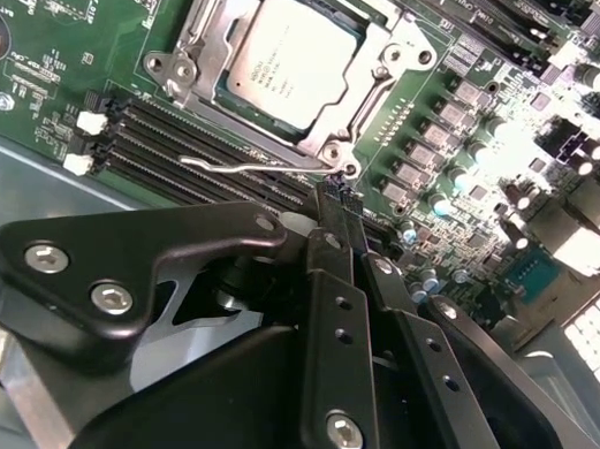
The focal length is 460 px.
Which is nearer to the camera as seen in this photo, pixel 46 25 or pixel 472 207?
pixel 46 25

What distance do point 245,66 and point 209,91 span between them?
0.060ft

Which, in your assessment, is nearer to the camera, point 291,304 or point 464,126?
point 291,304

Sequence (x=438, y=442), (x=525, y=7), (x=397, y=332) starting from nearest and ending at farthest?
1. (x=438, y=442)
2. (x=397, y=332)
3. (x=525, y=7)

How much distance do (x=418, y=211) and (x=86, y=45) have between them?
16.1 cm

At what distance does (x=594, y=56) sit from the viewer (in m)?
0.184

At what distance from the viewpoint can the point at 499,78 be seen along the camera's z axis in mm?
189

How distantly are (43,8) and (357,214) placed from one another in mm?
146

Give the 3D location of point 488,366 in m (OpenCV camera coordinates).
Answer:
(0.042, 0.032, 0.100)

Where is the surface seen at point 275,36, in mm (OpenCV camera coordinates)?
(-9, -72, 174)

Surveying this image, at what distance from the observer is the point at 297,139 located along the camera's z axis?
0.198 m

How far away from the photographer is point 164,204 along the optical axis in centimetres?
21.8

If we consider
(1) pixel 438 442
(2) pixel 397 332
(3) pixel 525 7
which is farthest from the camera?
(3) pixel 525 7

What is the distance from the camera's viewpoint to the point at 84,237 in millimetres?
81

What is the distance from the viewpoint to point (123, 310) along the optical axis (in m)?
0.071

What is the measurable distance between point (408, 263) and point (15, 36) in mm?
193

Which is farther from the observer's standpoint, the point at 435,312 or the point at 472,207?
the point at 472,207

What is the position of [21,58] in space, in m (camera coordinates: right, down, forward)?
(-0.114, -0.068, 0.186)

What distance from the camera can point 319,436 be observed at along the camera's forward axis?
2.41 inches

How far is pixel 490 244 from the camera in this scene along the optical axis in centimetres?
22.8

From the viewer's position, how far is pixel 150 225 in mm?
93

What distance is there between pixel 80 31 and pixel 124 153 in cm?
5.1

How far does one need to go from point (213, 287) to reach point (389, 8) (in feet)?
0.428
